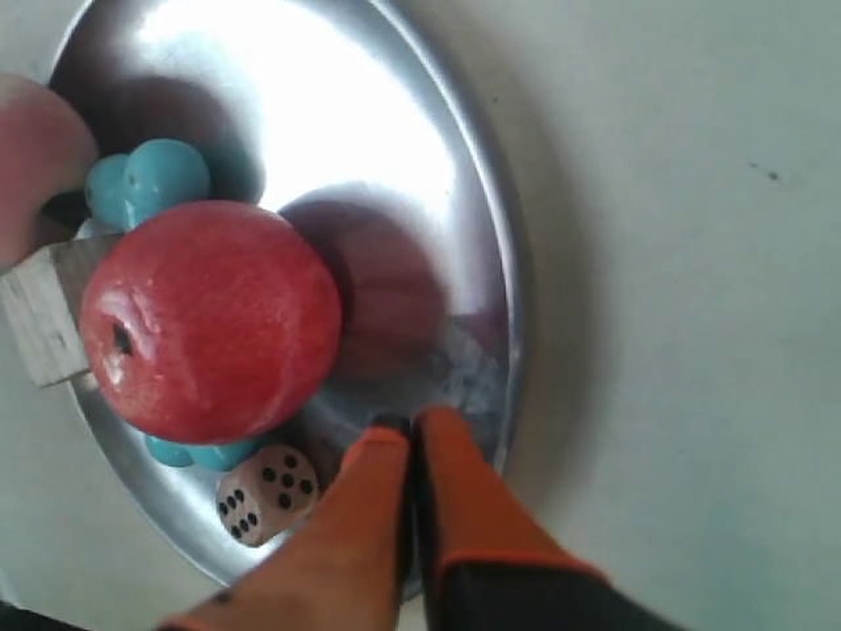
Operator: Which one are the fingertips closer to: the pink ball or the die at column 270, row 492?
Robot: The die
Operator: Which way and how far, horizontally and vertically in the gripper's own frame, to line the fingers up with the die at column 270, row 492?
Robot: 0.054 m left, then 0.086 m down
